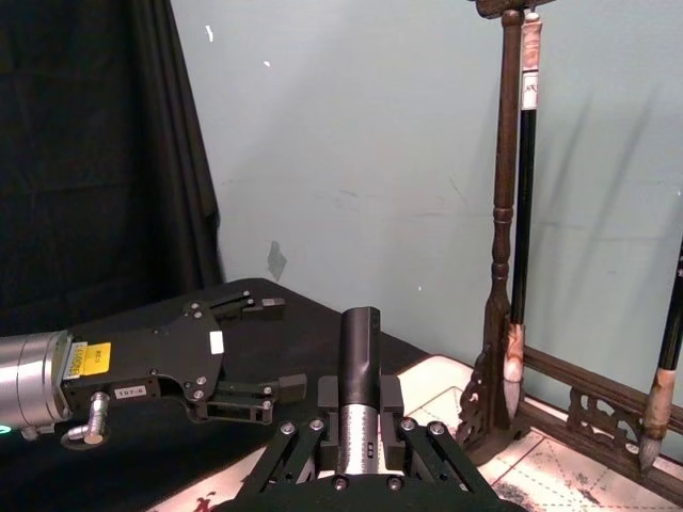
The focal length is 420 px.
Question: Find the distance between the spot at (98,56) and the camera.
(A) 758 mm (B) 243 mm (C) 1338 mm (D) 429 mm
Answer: (A)

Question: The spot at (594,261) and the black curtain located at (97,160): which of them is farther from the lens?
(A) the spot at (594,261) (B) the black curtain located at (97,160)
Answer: (B)

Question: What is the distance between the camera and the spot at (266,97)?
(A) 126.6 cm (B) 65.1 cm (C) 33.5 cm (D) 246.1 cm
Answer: (B)

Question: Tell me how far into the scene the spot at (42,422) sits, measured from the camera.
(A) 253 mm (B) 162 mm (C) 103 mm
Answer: (A)

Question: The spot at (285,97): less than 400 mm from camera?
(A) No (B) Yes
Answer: (A)

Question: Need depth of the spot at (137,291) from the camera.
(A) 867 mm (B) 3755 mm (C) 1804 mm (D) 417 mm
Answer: (A)

